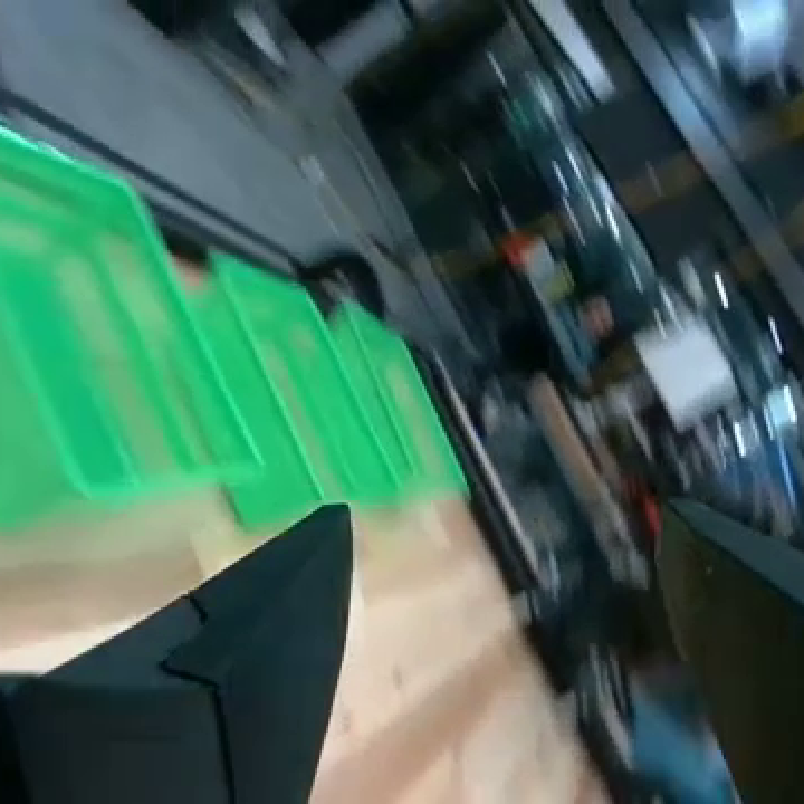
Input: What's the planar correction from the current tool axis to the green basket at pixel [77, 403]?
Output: left: 17.2 cm / down: 5.2 cm
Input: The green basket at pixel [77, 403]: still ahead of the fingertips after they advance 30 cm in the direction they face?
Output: no
